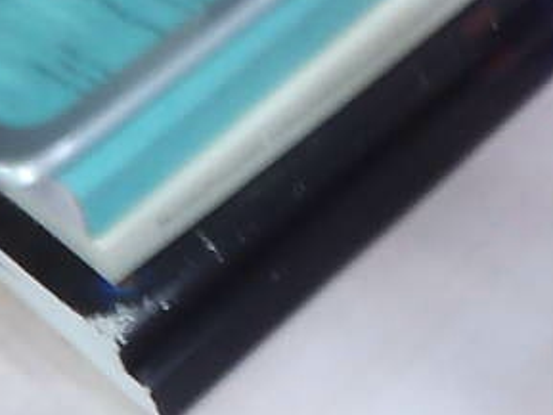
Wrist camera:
From the lens, pixel x=402, y=167 is about forty centimetres away.
Seen from the camera, pixel x=232, y=81 lies at a depth of thirty-five centimetres.
For pixel x=278, y=335 versus pixel x=529, y=100, closer to the camera is pixel x=278, y=335.
Looking through the camera, pixel x=473, y=102 is about forty-two centimetres away.
